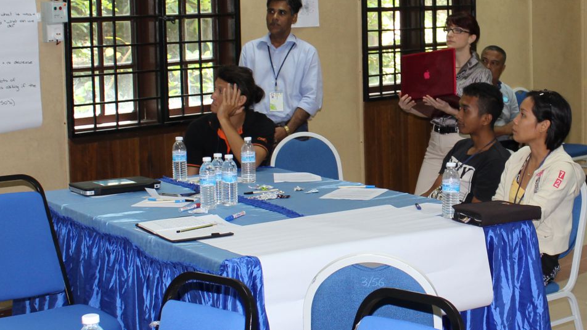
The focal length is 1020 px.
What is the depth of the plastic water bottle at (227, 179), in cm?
438.3
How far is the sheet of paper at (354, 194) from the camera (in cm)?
450.4
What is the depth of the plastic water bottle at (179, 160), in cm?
492.6
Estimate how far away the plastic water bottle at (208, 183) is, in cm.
427.7
